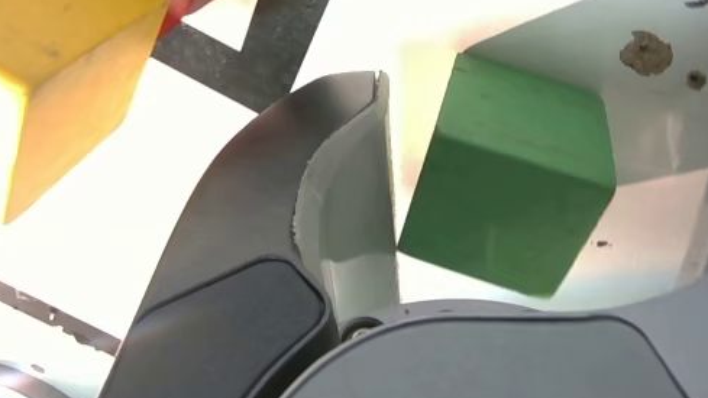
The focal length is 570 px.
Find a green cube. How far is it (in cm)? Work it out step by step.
Location: (519, 177)
Opposite edges: (428, 152), (606, 207)
Size in pixels = sqrt((606 - 428)^2 + (207 - 152)^2) = 186 px
Real size: about 3.8 cm
Depth = focal length * real size / size in pixels = 570 * 3.8 / 186 = 11.6 cm
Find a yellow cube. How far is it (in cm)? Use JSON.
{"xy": [42, 28], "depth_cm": 9.1}
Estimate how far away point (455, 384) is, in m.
0.05
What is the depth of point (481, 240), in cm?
12.7
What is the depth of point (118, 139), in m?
0.20
